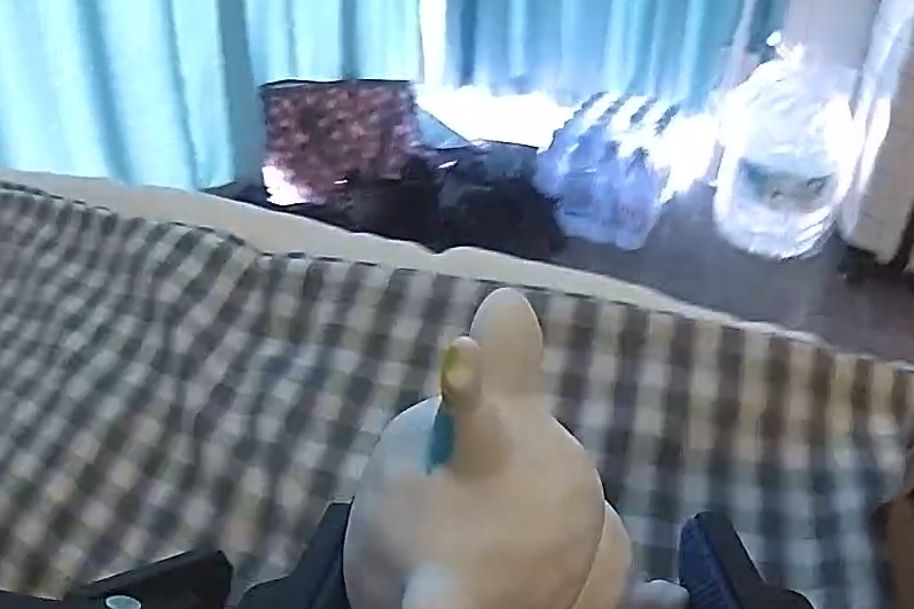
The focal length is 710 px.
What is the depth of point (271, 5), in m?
1.288
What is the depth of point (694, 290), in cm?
139.0
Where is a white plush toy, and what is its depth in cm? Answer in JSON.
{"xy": [484, 545], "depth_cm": 8.7}
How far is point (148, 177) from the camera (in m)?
1.014
